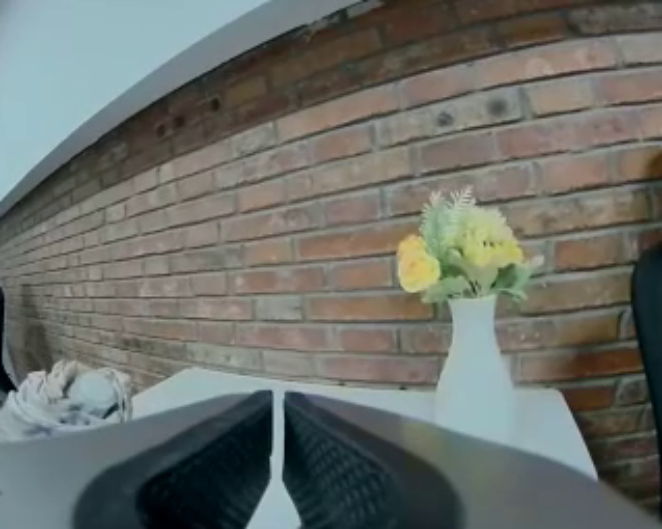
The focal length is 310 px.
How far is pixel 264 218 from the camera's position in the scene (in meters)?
0.620

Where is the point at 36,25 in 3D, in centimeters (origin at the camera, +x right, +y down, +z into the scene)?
(-116.0, -97.3, 71.4)

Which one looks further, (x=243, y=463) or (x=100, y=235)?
(x=100, y=235)

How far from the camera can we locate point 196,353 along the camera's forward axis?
2.482 ft

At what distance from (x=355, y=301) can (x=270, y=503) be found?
349 millimetres

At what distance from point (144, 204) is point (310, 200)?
509mm

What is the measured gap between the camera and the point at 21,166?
2.715 feet

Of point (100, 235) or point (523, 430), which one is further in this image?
point (100, 235)

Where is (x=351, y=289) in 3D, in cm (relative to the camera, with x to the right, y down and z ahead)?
(3.8, 4.5, 57.5)

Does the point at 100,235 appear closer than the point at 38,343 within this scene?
Yes

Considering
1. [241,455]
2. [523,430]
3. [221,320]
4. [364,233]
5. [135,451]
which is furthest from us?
[221,320]

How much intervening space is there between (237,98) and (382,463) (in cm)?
69.5

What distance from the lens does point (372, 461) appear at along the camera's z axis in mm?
72

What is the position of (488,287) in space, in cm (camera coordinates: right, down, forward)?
(18.1, 2.7, 35.1)

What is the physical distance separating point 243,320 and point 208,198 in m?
0.292

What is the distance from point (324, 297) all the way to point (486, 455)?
526 millimetres

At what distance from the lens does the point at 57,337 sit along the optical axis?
3.756 feet

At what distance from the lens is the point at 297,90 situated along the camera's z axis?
0.548 meters

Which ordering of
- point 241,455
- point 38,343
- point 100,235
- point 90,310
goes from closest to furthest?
point 241,455, point 100,235, point 90,310, point 38,343

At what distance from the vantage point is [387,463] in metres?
0.071

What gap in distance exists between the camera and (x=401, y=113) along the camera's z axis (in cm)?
49.3

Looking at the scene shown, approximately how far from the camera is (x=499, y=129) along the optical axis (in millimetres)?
446

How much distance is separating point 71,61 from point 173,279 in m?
0.737
